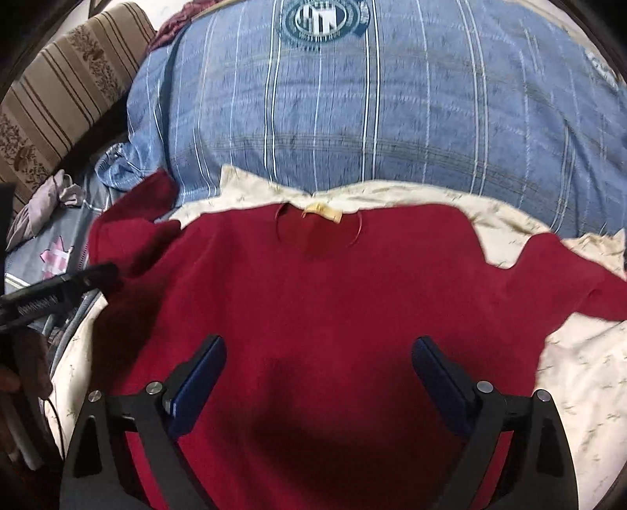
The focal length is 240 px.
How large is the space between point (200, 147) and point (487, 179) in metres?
0.47

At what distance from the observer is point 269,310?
0.19 meters

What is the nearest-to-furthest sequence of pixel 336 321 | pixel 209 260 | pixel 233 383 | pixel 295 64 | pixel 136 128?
pixel 233 383
pixel 336 321
pixel 209 260
pixel 295 64
pixel 136 128

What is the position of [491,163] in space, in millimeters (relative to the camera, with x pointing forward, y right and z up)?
(240, 234, 141)

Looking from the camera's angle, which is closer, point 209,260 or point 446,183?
point 209,260

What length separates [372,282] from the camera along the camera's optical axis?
0.20 meters

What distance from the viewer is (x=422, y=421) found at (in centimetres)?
11.4

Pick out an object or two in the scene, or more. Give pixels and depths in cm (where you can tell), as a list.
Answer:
- big blue checked pillow (372, 98): 26.4 cm
- striped cushion (58, 90)
- cream sheet (580, 377)

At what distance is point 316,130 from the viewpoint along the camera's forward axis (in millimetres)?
302

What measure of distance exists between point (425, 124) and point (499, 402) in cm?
31.9

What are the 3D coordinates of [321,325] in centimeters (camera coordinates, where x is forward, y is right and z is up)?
(17.4, 0.2, -4.2)

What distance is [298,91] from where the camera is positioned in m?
0.28

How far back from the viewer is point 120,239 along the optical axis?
209 mm

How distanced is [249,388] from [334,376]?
0.06m

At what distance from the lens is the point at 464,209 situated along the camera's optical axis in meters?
0.28

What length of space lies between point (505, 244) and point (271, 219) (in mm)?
299

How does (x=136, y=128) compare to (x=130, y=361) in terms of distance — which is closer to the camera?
(x=130, y=361)

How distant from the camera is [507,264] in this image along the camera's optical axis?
0.699 feet
